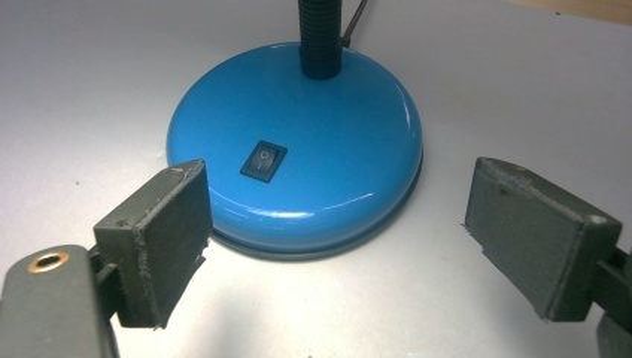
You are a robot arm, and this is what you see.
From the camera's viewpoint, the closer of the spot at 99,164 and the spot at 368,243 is the spot at 368,243.
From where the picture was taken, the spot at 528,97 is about 8.3 inches away.
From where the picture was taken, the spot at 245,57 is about 7.8 inches away.
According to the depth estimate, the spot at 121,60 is 9.4 inches from the camera.
